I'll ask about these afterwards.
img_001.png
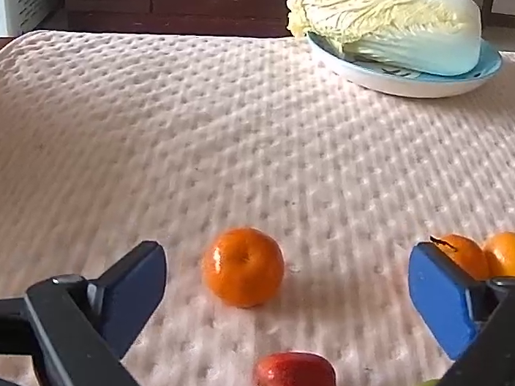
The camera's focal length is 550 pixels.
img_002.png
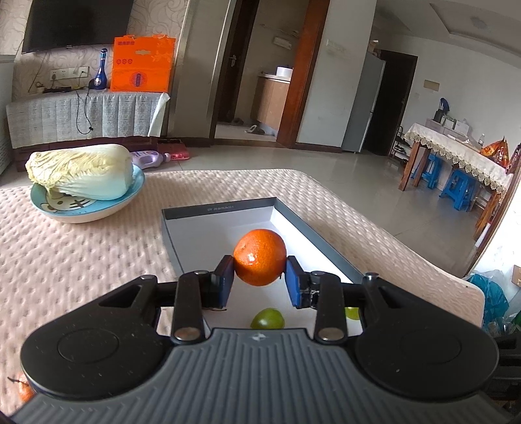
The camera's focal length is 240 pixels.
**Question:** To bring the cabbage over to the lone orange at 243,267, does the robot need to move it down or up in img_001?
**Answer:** Down

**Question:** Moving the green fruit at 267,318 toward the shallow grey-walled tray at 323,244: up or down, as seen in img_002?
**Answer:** Up

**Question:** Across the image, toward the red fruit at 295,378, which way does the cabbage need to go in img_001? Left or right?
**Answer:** Left

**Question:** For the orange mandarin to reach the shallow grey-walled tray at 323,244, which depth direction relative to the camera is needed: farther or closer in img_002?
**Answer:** Farther

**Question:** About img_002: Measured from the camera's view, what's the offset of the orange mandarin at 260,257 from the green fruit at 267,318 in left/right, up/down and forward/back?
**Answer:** 0.007 metres left, 0.069 metres up, 0.056 metres back

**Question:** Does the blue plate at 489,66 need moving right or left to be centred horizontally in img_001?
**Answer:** Left

